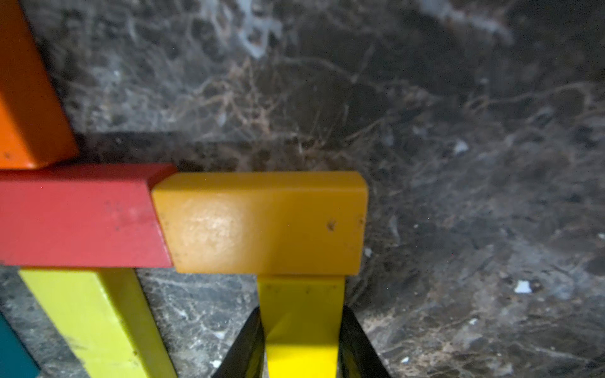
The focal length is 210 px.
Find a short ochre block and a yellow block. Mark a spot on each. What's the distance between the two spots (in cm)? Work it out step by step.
Short ochre block: pixel (267, 222), depth ~ 6.4 cm
Yellow block: pixel (93, 302), depth ~ 8.2 cm
Offset in the image plane ~ 7.7 cm
Depth offset = 8.2 - 6.4 = 1.8 cm
Distance = sqrt(offset in the image plane**2 + depth offset**2) = sqrt(7.7**2 + 1.8**2) = 7.9 cm
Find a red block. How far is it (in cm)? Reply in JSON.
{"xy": [78, 217], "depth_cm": 6.5}
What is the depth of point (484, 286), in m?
0.087
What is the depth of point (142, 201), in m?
0.062
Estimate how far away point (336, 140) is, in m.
0.066
